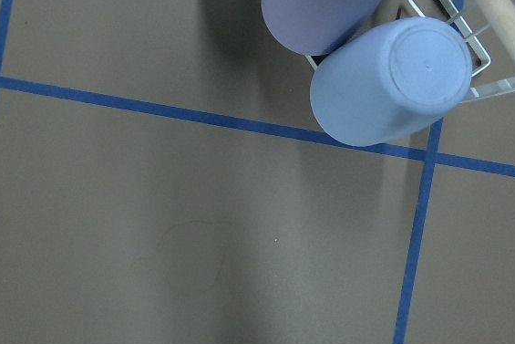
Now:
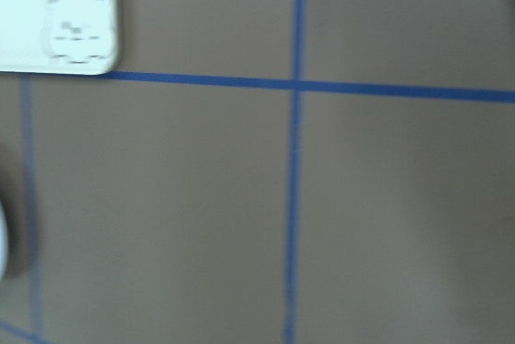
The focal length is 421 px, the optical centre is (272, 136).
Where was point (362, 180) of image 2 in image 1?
[108, 172]
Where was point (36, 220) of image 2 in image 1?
out of view
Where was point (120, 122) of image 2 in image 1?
out of view
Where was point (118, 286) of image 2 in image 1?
out of view
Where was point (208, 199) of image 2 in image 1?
out of view
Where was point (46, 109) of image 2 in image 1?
out of view
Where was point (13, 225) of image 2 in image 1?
out of view
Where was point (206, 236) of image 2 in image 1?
out of view
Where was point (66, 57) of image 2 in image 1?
out of view
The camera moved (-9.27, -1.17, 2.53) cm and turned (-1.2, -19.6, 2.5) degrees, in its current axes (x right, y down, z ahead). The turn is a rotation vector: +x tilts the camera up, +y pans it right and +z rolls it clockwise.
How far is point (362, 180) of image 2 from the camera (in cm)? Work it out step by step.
Same point in image 1: (108, 172)
Lens distortion: small
With the camera's turn undone = (108, 172) rotated by (1.2, 19.6, -2.5) degrees = (261, 165)
Disparity in x = 261 − 362 = -101 px
Pixels from centre = 261 − 272 = -11 px
Depth = (focal length × move right − pixels from centre × move ahead) ÷ disparity = (421 × (-9.27) − (-11) × 2.53) ÷ (-101) = (-3902.67 − (-27.83)) ÷ (-101) = -3874.84 ÷ (-101) = 38.4 cm
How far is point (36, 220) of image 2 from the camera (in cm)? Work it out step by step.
Same point in image 1: out of view, so can't triangulate
Estimated depth ≈ 52.8 cm
